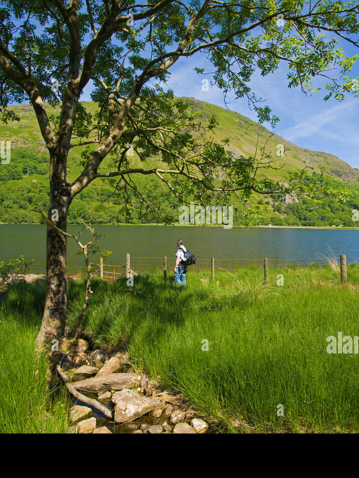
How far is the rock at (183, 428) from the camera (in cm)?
363.1
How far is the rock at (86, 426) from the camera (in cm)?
372.4
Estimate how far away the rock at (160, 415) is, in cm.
406.2
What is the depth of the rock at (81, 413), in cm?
402.3
